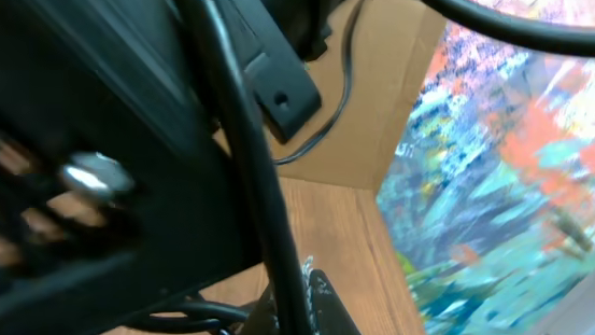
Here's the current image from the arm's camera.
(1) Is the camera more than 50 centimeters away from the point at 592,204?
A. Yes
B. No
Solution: A
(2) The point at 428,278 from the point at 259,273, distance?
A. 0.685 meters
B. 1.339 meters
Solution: A
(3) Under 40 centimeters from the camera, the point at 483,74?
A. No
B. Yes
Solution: A
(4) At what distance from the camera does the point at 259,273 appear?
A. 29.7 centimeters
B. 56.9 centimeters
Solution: B
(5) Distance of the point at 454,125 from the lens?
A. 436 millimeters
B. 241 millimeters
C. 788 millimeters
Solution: C
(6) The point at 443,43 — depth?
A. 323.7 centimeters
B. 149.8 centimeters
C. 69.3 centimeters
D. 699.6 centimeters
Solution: C
